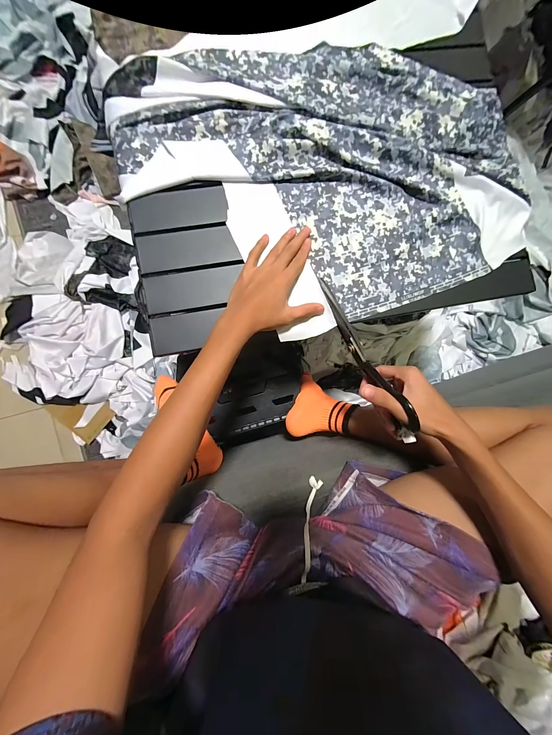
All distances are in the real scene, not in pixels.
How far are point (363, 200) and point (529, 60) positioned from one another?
100.9 cm

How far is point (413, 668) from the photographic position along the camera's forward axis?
0.724 feet

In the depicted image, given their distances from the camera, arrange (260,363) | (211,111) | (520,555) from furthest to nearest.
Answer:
(260,363)
(211,111)
(520,555)

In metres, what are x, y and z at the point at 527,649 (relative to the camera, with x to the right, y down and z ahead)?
(0.364, 0.410, 0.383)

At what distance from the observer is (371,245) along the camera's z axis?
396 mm

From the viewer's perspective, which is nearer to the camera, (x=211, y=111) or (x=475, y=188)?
(x=211, y=111)

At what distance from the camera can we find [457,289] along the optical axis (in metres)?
0.416

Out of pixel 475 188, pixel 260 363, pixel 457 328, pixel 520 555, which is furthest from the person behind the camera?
pixel 457 328

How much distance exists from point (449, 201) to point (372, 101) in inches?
7.30

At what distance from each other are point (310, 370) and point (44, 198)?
3.029 feet

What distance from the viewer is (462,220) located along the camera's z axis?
40.8 cm

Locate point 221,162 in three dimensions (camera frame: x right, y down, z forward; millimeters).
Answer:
(-77, -289, 373)

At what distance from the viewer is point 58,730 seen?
141mm

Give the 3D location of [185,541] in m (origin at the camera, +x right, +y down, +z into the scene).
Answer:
(-0.110, 0.213, 0.323)

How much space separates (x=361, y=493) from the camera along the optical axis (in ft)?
1.312

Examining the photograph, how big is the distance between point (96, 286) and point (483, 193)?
86.7cm

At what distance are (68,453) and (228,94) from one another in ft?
3.069

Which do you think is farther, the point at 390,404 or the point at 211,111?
the point at 211,111

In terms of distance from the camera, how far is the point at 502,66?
2.638 feet

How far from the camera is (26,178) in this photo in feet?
2.456

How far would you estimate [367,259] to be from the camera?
0.395 metres

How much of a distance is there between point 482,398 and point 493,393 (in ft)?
0.079

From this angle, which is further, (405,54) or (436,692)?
(405,54)
